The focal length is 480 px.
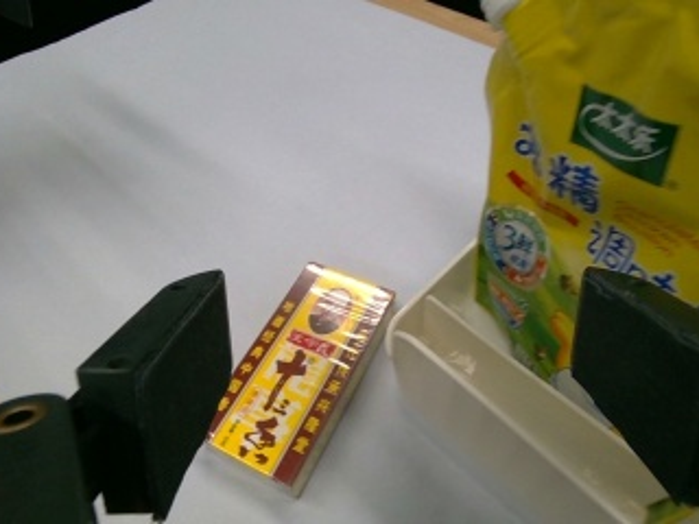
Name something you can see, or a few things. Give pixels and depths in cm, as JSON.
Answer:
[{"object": "pouch", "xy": [641, 164], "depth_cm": 13.0}, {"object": "box", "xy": [304, 370], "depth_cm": 25.5}]

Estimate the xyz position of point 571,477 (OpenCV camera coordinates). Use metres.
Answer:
(0.081, 0.078, 0.169)

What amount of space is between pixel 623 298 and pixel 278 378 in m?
0.200

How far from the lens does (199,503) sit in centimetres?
24.2

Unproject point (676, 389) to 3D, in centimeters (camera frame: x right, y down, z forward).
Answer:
(4.9, 1.9, 7.0)

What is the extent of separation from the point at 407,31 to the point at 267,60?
155 mm

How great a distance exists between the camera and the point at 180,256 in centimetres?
34.2

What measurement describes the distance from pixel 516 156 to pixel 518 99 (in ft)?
0.078

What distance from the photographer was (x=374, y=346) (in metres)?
0.277

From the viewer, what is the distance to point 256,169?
393 mm

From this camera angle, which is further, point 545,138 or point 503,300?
point 503,300

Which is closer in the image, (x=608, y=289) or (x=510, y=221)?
(x=608, y=289)

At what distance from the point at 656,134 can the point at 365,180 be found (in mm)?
266

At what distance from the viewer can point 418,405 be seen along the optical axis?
0.245 metres

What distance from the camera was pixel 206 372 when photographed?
3.33 inches

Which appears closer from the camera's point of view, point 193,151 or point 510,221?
point 510,221

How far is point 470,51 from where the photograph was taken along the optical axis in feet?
1.581

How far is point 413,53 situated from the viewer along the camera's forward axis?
48.5cm
